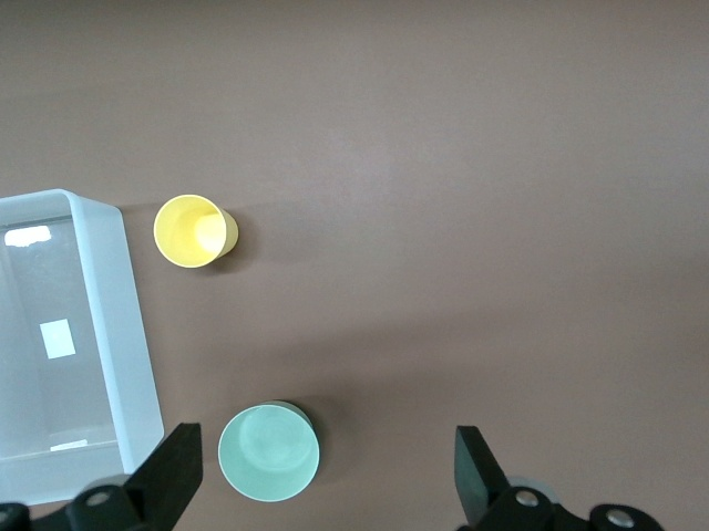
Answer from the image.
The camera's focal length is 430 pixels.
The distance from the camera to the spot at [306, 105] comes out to 0.505 m.
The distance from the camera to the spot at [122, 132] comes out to 0.511 m.
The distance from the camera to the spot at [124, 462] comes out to 0.452 m.
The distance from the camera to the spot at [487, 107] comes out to 0.503 m.
